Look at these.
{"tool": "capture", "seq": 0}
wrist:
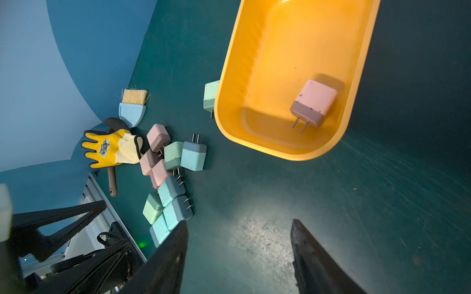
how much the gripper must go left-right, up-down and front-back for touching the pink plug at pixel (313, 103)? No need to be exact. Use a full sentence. To land the fingertips on the pink plug at pixel (313, 103), translate the gripper 0.09 m right, 0.03 m up and 0.14 m forward.
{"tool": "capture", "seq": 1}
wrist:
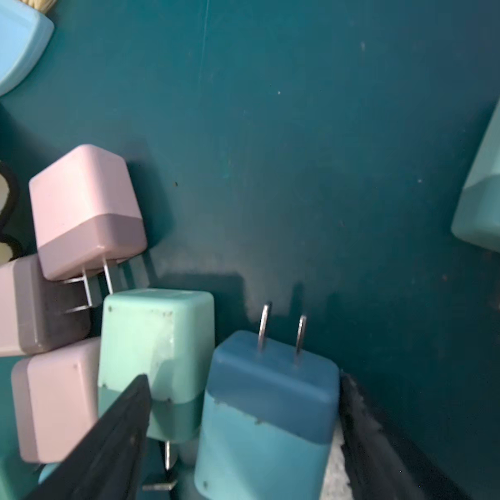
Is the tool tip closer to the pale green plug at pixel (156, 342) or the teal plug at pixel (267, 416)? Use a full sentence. Considering the pale green plug at pixel (156, 342) and the teal plug at pixel (267, 416), the one nearest the gripper tips turns out to be the teal plug.
